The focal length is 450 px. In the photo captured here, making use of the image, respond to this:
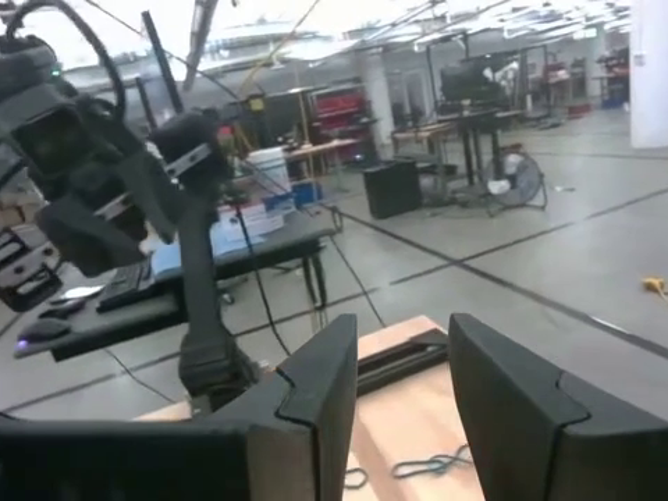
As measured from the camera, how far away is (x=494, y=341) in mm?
86

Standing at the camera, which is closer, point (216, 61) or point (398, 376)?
point (398, 376)

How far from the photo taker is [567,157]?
496.9 centimetres

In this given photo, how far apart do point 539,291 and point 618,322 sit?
0.556 metres

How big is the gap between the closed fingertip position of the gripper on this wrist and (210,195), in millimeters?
310

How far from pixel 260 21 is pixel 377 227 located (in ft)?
8.050

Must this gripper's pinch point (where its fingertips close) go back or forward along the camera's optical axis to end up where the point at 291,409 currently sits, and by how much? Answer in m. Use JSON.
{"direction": "back", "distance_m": 0.046}

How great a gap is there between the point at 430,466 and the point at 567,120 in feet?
18.092

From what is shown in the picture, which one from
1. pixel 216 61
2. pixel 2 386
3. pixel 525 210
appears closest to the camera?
pixel 2 386

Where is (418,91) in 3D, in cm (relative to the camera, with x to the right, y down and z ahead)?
(94.6, -178.0, 500.4)

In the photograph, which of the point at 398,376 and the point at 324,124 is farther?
the point at 324,124

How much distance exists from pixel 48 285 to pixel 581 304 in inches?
108.19

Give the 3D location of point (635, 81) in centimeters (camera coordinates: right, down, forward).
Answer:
(315.6, -177.2, 452.2)

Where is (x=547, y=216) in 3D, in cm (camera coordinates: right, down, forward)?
(197.4, -31.5, 405.5)

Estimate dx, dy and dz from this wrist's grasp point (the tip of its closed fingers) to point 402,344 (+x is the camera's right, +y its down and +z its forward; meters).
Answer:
(0.109, 0.151, 0.705)

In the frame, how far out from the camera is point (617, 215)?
145.27 inches

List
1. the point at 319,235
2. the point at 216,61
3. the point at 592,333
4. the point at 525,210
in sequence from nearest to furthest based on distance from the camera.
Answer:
the point at 319,235
the point at 592,333
the point at 525,210
the point at 216,61

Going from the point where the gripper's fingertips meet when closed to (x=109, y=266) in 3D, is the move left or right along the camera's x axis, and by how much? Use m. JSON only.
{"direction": "left", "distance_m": 0.171}

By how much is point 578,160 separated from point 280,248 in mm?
4879

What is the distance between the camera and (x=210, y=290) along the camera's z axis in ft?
2.170

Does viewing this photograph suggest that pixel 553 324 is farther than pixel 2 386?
No

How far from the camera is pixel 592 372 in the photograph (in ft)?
6.430

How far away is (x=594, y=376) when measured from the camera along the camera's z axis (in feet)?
6.318

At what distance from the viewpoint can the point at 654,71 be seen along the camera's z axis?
440.1cm

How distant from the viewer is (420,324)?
88.5 cm

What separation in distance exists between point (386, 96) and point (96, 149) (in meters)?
5.030

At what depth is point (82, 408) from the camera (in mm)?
2568
